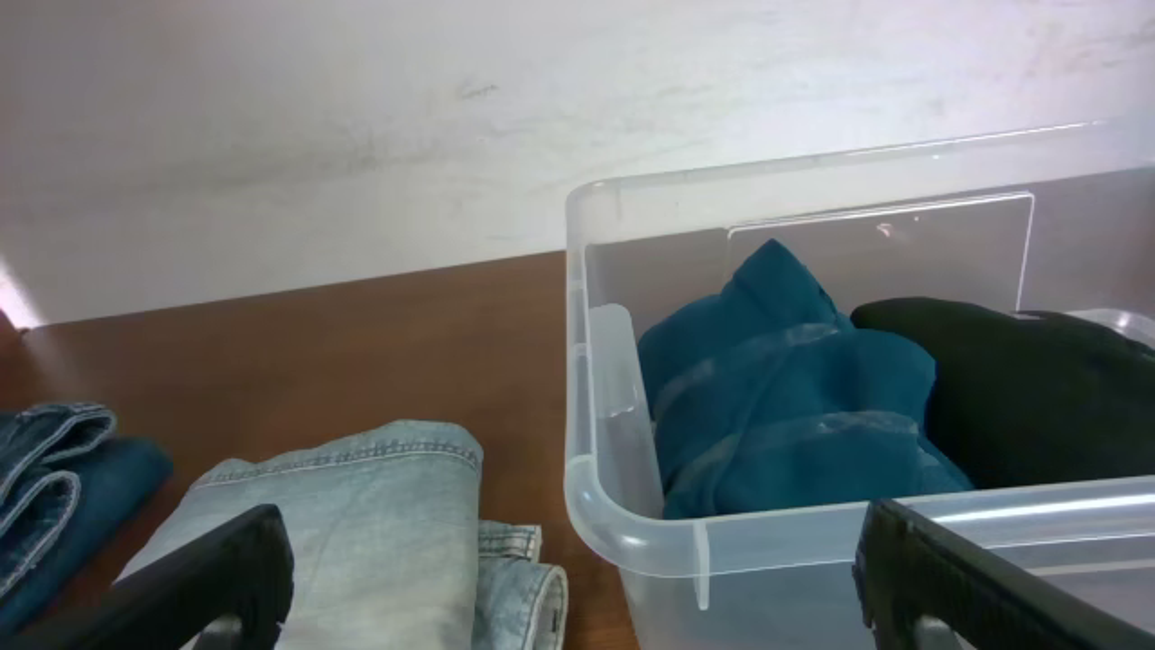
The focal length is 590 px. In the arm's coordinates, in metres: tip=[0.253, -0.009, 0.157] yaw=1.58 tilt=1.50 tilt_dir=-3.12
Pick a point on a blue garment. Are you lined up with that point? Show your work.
Blue garment: at (787, 394)
Going straight down, the gripper lands: below the picture
Error right in the picture: about 0.085 m
Error up in the picture: about 0.154 m
Picture right, in the arm's axes = (cos(yaw), sin(yaw)) = (cos(1.58), sin(1.58)) = (-0.009, 1.000)
Picture up, in the arm's axes = (-sin(yaw), cos(yaw)) = (-1.000, -0.009)
Move = error right * picture right + error up * picture up = 0.085 * (-0.009, 1.000) + 0.154 * (-1.000, -0.009) = (-0.155, 0.084) m
New position = tip + move = (0.253, -0.009) + (-0.155, 0.084) = (0.098, 0.075) m
Distance to move = sqrt((-0.155)^2 + 0.084^2) = 0.176 m
Lined up (within 0.02 m)? 0.176 >= 0.02, so no
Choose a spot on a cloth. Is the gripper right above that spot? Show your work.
Cloth: at (423, 578)
Going straight down, the gripper lands: below the picture
Error right in the picture: about -0.080 m
Error up in the picture: about 0.092 m
Picture right, in the arm's axes = (cos(yaw), sin(yaw)) = (cos(1.58), sin(1.58)) = (-0.009, 1.000)
Picture up, in the arm's axes = (-sin(yaw), cos(yaw)) = (-1.000, -0.009)
Move = error right * picture right + error up * picture up = -0.080 * (-0.009, 1.000) + 0.092 * (-1.000, -0.009) = (-0.091, -0.081) m
New position = tip + move = (0.253, -0.009) + (-0.091, -0.081) = (0.162, -0.090) m
Distance to move = sqrt((-0.091)^2 + (-0.081)^2) = 0.122 m
Lined up (within 0.02 m)? 0.122 >= 0.02, so no
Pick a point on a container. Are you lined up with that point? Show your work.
Container: at (1000, 222)
Going straight down, the gripper lands: below the picture
Error right in the picture: about 0.262 m
Error up in the picture: about 0.292 m
Picture right, in the arm's axes = (cos(yaw), sin(yaw)) = (cos(1.58), sin(1.58)) = (-0.009, 1.000)
Picture up, in the arm's axes = (-sin(yaw), cos(yaw)) = (-1.000, -0.009)
Move = error right * picture right + error up * picture up = 0.262 * (-0.009, 1.000) + 0.292 * (-1.000, -0.009) = (-0.294, 0.259) m
New position = tip + move = (0.253, -0.009) + (-0.294, 0.259) = (-0.041, 0.250) m
Distance to move = sqrt((-0.294)^2 + 0.259^2) = 0.392 m
Lined up (within 0.02 m)? 0.392 >= 0.02, so no
